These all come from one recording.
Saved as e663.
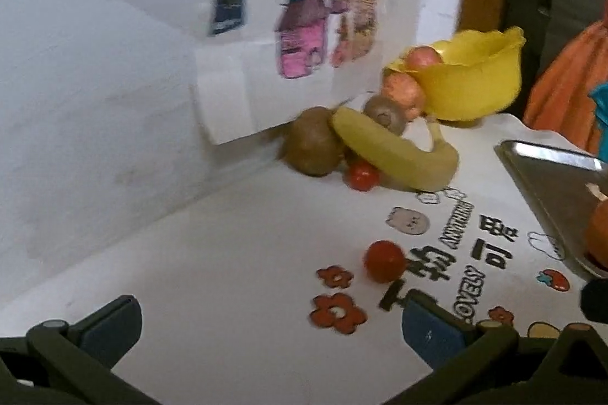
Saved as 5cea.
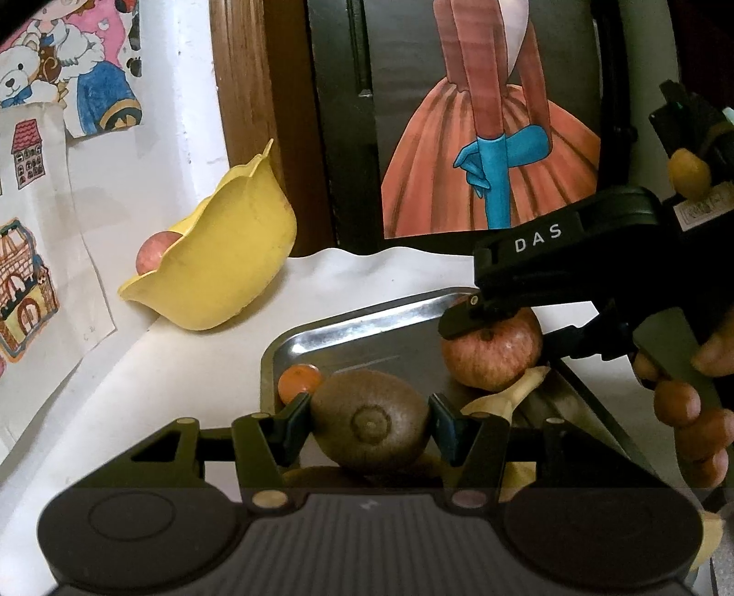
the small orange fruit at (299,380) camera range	22 centimetres
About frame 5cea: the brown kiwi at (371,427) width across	5 centimetres
